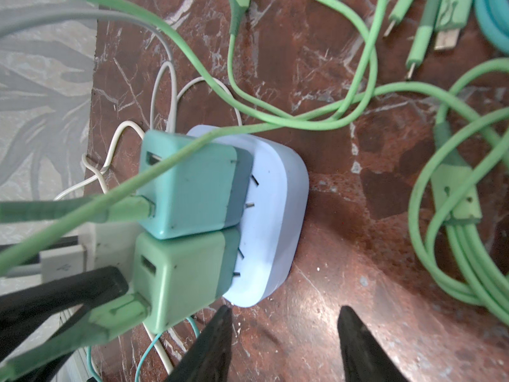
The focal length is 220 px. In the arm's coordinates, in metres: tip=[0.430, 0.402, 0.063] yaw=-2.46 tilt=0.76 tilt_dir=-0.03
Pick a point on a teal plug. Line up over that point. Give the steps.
Teal plug: at (189, 185)
Where the gripper would land: (324, 280)
Error right in the image: about -0.030 m
Error up in the image: about 0.053 m
Image right, in the arm's axes = (cos(yaw), sin(yaw)) = (cos(-2.46), sin(-2.46)) = (-0.777, -0.630)
Image up, in the arm's axes = (-sin(yaw), cos(yaw)) = (0.630, -0.777)
Move = error right * image right + error up * image up = -0.030 * (-0.777, -0.630) + 0.053 * (0.630, -0.777) = (0.057, -0.022) m
Goal = tip + move = (0.430, 0.402) + (0.057, -0.022) = (0.487, 0.380) m
Length of the move = sqrt(0.057^2 + (-0.022)^2) = 0.061 m
Lined up before moving (within 0.02 m)? 0.061 >= 0.02, so no
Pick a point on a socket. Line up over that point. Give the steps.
Socket: at (275, 215)
Where the gripper would land: (324, 280)
Error right in the image: about -0.013 m
Error up in the image: about 0.039 m
Image right, in the arm's axes = (cos(yaw), sin(yaw)) = (cos(-2.46), sin(-2.46)) = (-0.777, -0.630)
Image up, in the arm's axes = (-sin(yaw), cos(yaw)) = (0.630, -0.777)
Move = error right * image right + error up * image up = -0.013 * (-0.777, -0.630) + 0.039 * (0.630, -0.777) = (0.035, -0.022) m
Goal = tip + move = (0.430, 0.402) + (0.035, -0.022) = (0.465, 0.380) m
Length of the move = sqrt(0.035^2 + (-0.022)^2) = 0.041 m
Lined up before moving (within 0.02 m)? 0.041 >= 0.02, so no
